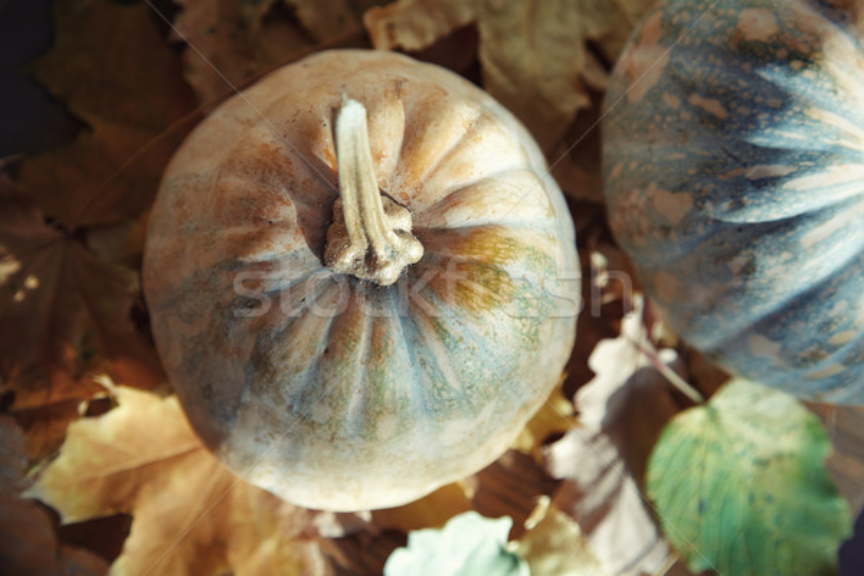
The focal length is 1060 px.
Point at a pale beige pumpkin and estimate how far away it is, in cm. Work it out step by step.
Location: (339, 297)
Endpoints: (352, 509), (365, 51)
Size in the image = √((365 − 352)² + (509 − 51)²) = 458 px
Actual size ≈ 18.5 cm
Depth = focal length × actual size ÷ size in the image = 1060 × 18.5 ÷ 458 = 42.8 cm
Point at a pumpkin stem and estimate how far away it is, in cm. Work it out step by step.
Location: (365, 210)
Endpoints: (343, 97), (382, 285)
Size in the image = √((382 − 343)² + (285 − 97)²) = 192 px
Actual size ≈ 7.2 cm
Depth = focal length × actual size ÷ size in the image = 1060 × 7.2 ÷ 192 = 39.8 cm
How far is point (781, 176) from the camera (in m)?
0.452
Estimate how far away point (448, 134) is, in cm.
43.3
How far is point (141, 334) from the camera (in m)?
0.513
